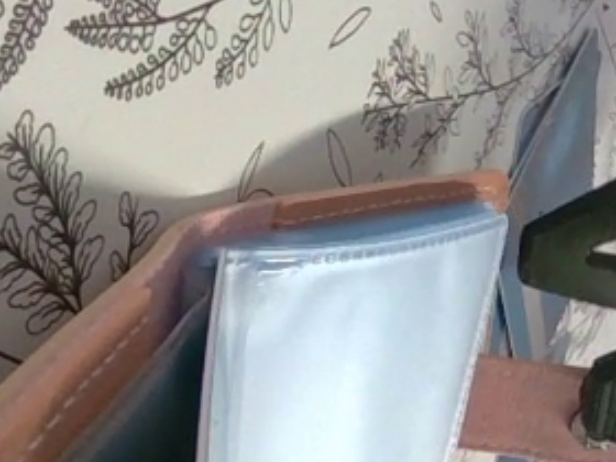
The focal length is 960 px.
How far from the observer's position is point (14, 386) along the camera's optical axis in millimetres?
86

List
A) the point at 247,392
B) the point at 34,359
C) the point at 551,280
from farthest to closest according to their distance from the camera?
the point at 551,280 > the point at 247,392 > the point at 34,359

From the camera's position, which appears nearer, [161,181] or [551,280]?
[161,181]

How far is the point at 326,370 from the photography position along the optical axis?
127 millimetres

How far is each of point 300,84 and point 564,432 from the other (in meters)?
0.092

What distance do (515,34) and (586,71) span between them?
58 millimetres

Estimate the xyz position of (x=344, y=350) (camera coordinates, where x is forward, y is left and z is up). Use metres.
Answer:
(0.129, -0.005, -0.016)

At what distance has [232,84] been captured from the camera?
110mm

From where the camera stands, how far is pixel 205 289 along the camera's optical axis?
0.350 feet

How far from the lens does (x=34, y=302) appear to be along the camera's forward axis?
0.291 feet

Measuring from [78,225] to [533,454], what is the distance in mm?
118

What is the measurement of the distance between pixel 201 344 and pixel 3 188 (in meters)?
0.031

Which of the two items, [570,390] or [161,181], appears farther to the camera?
[570,390]

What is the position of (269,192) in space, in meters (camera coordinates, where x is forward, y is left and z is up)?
(0.123, 0.005, 0.005)

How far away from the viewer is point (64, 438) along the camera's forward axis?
88mm

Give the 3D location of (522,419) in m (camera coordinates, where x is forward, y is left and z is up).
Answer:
(0.179, -0.039, -0.035)

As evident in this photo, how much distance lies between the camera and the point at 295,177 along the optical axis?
12.8cm

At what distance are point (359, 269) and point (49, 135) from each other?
0.171ft

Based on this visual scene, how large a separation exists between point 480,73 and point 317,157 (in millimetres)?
58

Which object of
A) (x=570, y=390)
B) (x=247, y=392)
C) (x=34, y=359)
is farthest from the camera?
(x=570, y=390)

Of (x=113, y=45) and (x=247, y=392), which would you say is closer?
(x=113, y=45)

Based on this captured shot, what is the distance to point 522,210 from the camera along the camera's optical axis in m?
0.228

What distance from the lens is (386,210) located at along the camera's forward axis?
0.141 m
